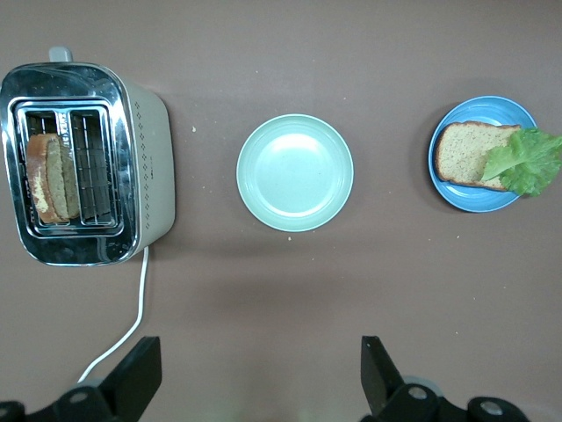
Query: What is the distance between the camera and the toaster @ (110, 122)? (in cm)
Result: 40.2
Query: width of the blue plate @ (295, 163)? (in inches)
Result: 7.8
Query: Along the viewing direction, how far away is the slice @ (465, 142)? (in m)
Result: 0.579
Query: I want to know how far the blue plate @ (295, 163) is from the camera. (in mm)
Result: 589
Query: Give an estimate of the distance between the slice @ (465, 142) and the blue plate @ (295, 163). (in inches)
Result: 11.6
